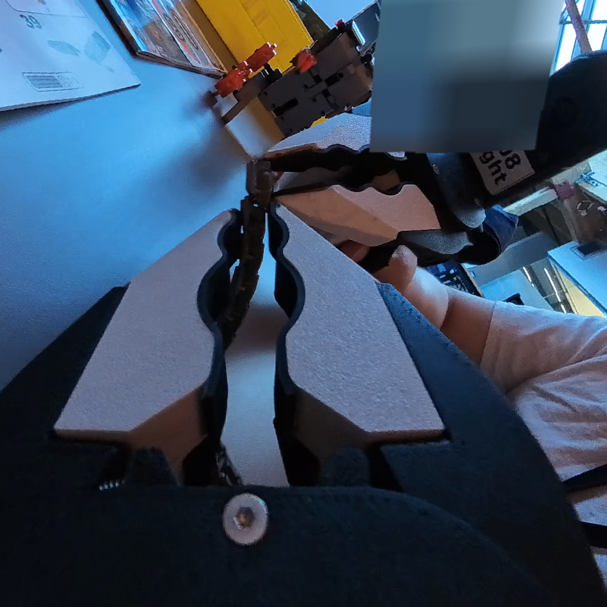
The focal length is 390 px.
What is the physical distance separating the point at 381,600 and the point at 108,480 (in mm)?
40

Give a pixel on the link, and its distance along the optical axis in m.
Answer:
[258, 177], 0.133 m

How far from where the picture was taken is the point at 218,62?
0.435 metres

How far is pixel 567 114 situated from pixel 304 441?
211mm

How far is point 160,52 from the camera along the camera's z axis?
287 millimetres

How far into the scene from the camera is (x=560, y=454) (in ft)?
1.323

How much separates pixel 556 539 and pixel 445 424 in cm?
1.8

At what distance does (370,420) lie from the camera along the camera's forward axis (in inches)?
2.79

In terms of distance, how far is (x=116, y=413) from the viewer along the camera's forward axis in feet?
0.220

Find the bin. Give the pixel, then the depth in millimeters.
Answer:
(245, 0), 479 millimeters

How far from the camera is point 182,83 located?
0.310 m

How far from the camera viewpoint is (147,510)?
5.4cm

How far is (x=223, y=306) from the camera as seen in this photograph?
10.8cm

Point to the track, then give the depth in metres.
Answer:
(245, 263), 0.132 metres

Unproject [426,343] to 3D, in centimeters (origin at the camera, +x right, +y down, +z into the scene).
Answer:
(2.4, 0.7, 8.6)

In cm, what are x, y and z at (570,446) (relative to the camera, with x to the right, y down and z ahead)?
(22.9, 11.9, 40.3)
